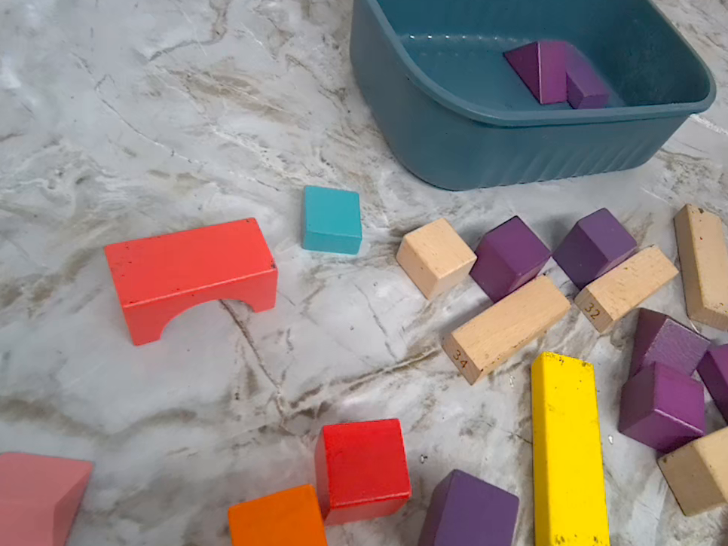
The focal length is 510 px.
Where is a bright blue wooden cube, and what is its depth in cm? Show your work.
Location: (331, 206)
Endpoints: (332, 252), (333, 189)
Size in pixels = sqrt((333 - 332)**2 + (252 - 189)**2) = 63 px
Actual size ~ 3.1 cm
Distance = focal length * actual size / size in pixels = 510 * 3.1 / 63 = 25.1 cm
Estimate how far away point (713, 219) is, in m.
0.35
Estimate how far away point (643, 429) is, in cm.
25.3
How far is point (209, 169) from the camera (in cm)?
26.0
